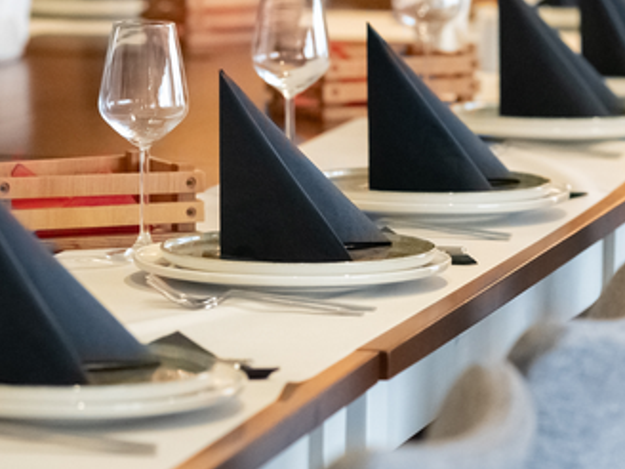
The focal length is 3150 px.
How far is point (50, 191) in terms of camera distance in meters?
3.10

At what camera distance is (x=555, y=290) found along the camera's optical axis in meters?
3.42

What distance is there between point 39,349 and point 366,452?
65 centimetres

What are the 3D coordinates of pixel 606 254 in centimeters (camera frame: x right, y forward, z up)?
(35, 379, -2)

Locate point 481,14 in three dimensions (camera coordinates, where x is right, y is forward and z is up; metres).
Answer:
(0.32, 6.01, 0.42)

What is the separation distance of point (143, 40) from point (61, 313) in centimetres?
77

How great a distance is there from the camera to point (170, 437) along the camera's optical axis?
2046 mm

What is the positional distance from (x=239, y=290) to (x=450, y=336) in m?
0.22

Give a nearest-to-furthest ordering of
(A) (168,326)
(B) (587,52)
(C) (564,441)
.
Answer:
(C) (564,441)
(A) (168,326)
(B) (587,52)

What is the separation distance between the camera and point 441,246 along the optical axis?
3.16 metres

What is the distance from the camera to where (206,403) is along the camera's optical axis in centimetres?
210

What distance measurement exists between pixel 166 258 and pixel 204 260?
59 millimetres

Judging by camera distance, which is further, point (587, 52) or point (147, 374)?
point (587, 52)

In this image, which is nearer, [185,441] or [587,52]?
[185,441]

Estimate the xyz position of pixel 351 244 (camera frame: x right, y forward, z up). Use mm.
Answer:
(36, 2907, -10)

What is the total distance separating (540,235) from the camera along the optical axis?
3.26 meters

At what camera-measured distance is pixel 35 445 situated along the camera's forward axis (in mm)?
2015

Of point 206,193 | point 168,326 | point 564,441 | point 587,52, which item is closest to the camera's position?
point 564,441

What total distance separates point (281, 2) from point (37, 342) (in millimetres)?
1422

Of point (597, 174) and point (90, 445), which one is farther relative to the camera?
point (597, 174)

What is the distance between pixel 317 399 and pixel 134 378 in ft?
0.44

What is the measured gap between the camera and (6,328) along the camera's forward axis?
211cm

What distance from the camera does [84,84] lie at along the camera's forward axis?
5.25 m
